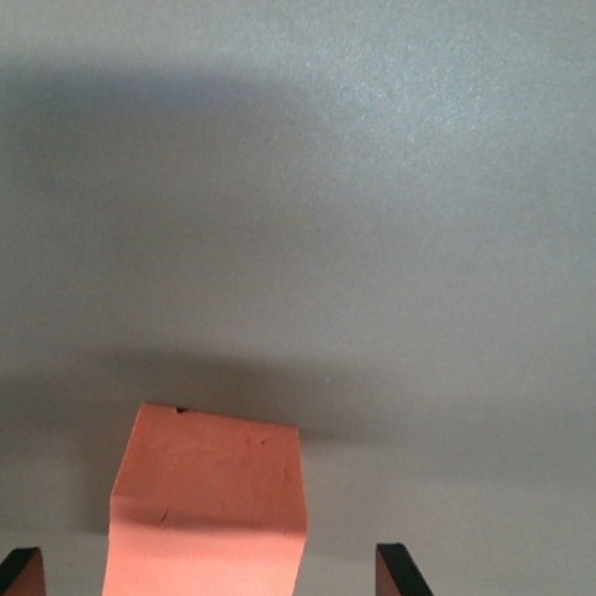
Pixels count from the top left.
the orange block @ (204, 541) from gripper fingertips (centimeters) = 1.2
